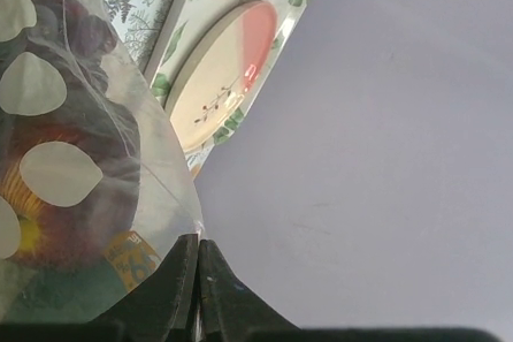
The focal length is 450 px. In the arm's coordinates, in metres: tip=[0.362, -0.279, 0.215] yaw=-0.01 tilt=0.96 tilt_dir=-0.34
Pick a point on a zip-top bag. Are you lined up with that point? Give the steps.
Zip-top bag: at (27, 93)
Where the gripper would land if lowered straight down: (94, 170)
Error right in the picture ≈ 0.008 m (measured parallel to the ground, though from here the point appears left of the landing spot)
Error up in the picture ≈ 0.001 m
Picture right, in the arm's axes = (cos(yaw), sin(yaw)) = (cos(-0.01), sin(-0.01)) = (1.000, -0.010)
Picture up, in the arm's axes = (-sin(yaw), cos(yaw)) = (0.010, 1.000)
Move = error right * picture right + error up * picture up = 0.008 * (1.000, -0.010) + 0.001 * (0.010, 1.000) = (0.008, 0.001) m
Goal = tip + move = (0.362, -0.279) + (0.008, 0.001) = (0.370, -0.278) m
Length of the move = sqrt(0.008^2 + 0.001^2) = 0.008 m
Lined up (within 0.02 m)? 0.008 < 0.02, so yes
